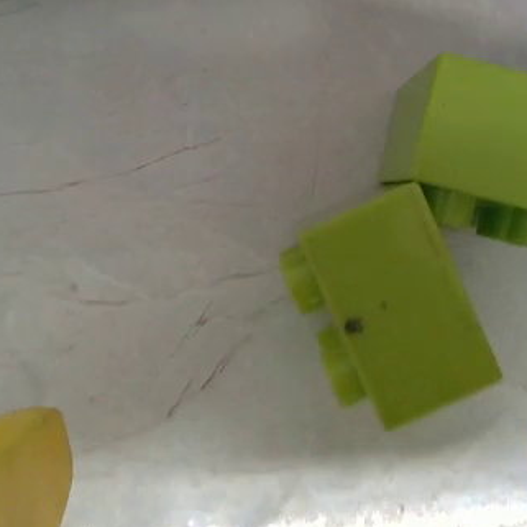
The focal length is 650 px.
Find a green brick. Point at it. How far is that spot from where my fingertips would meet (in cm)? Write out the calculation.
Where the fingertips would meet: pixel (301, 441), depth ≈ 9.3 cm
Green brick: pixel (406, 347), depth ≈ 9.2 cm
Forward = object depth - fingertip depth = 9.2 - 9.3 = -0.1 cm
Right of the fingertips ≈ 1.5 cm
Down from the fingertips ≈ -1.4 cm
Straight-line distance = sqrt(forward^2 + right^2 + down^2) = sqrt((-0.1)^2 + 1.5^2 + (-1.4)^2) = 2.1 cm
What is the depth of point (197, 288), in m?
0.123
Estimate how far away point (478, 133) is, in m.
0.093
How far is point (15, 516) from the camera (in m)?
0.077
